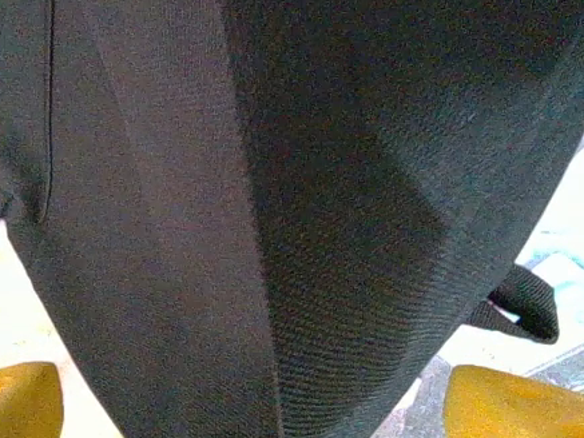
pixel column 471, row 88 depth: 0.089 meters
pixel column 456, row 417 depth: 0.094 meters
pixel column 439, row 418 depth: 0.430 meters
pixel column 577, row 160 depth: 0.244 meters
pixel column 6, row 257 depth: 0.855 meters
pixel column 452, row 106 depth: 0.087 meters
